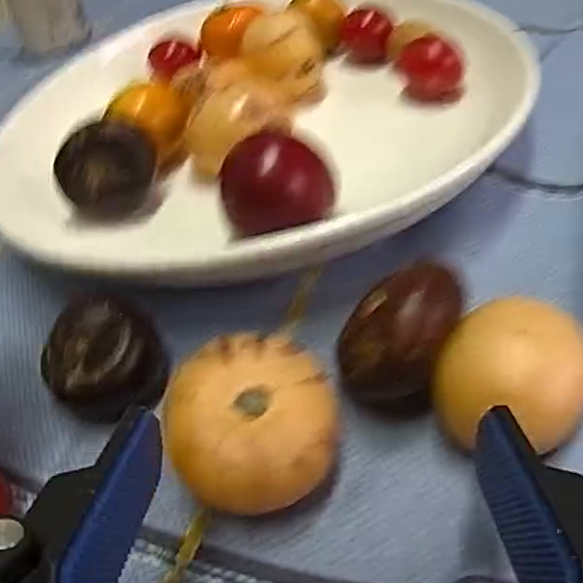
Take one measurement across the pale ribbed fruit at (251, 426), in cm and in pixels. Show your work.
True size ≈ 4.7 cm
Edges: (251, 332), (251, 516)
Size in pixels = 516 - 332 = 184 px
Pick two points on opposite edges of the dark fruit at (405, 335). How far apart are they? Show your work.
True size ≈ 2.6 cm
Edges: (350, 316), (441, 349)
Size in pixels = sqrt((441 - 350)^2 + (349 - 316)^2) = 97 px
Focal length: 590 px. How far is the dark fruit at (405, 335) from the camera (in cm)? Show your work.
Depth = focal length * true size / size in pixels = 590 * 2.6 / 97 = 15.8 cm
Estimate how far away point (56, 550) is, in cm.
7.5
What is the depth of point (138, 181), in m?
0.221
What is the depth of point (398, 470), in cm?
15.1
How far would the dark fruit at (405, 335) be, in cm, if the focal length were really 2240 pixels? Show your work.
Depth = focal length * true size / size in pixels = 2240 * 2.6 / 97 = 60.0 cm
